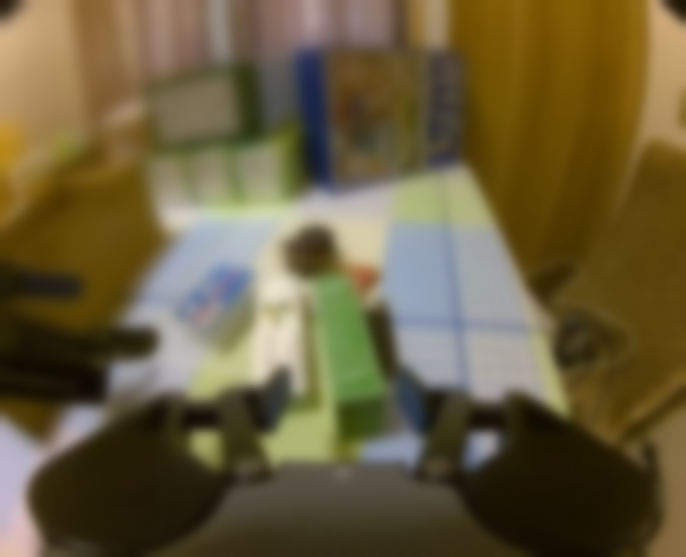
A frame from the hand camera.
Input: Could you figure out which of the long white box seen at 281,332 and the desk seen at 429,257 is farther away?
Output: the desk
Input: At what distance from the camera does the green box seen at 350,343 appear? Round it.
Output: 0.21 m
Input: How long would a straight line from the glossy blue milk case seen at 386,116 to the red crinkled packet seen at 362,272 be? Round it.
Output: 0.28 m
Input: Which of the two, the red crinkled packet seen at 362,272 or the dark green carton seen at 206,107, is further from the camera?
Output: the dark green carton
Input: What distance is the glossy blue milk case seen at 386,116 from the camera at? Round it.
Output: 0.44 m
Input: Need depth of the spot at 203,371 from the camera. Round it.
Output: 0.26 m
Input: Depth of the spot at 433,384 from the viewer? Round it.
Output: 0.24 m
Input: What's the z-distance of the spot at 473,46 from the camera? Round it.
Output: 0.44 m
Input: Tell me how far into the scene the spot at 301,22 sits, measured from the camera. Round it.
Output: 1.00 m
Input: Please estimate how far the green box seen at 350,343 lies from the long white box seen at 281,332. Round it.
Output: 0.07 m
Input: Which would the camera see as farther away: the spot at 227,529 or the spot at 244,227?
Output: the spot at 244,227
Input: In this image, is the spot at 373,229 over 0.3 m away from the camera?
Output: yes
